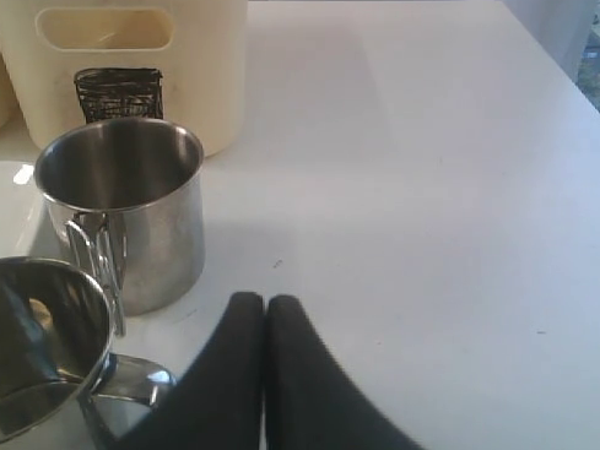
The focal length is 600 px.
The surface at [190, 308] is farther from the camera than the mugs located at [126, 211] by 0.06m.
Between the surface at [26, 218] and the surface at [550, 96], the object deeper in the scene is the surface at [550, 96].
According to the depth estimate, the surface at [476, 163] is 0.48m from the camera.
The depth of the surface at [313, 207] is 0.43m.
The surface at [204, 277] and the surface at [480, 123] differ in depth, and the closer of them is the surface at [204, 277].
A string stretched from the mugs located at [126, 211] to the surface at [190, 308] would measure 0.08m.
